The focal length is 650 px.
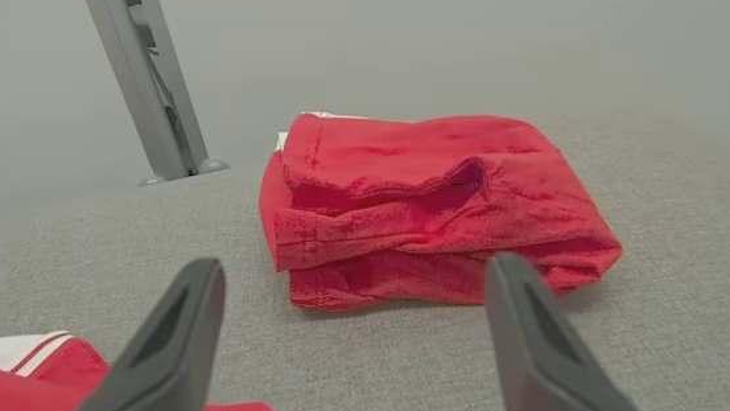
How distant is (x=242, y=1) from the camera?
68.1 cm

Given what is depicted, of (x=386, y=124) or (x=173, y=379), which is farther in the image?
(x=386, y=124)

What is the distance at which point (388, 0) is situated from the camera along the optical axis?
702 mm

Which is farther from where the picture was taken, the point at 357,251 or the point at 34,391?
the point at 357,251

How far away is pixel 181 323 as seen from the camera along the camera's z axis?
0.090 meters

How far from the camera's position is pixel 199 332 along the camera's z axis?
91mm

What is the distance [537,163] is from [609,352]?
8.1 centimetres

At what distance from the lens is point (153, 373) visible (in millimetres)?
82

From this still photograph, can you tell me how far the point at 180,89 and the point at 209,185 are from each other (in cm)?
32.1

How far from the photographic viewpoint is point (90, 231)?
0.408 metres

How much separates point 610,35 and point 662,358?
23.39 inches

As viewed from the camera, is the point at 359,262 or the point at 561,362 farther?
the point at 359,262

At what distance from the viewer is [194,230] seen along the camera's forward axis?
0.387 m

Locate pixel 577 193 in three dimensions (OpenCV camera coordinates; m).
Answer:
(0.090, -0.005, 0.281)

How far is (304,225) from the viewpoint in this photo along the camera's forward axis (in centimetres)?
26.4

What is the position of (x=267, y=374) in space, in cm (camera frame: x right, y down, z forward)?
(-4.0, 6.9, 27.2)

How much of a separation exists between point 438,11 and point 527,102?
6.45 inches

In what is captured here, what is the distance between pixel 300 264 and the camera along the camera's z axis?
27.4 centimetres

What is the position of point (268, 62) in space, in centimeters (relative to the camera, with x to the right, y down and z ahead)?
(-10.8, -15.9, 72.0)

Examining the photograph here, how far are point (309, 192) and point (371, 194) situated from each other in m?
0.026

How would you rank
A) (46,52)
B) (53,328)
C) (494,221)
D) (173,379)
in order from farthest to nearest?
1. (46,52)
2. (53,328)
3. (494,221)
4. (173,379)

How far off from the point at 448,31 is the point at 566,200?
0.496m

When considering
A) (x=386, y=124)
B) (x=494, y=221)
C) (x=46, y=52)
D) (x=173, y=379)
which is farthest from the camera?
(x=46, y=52)
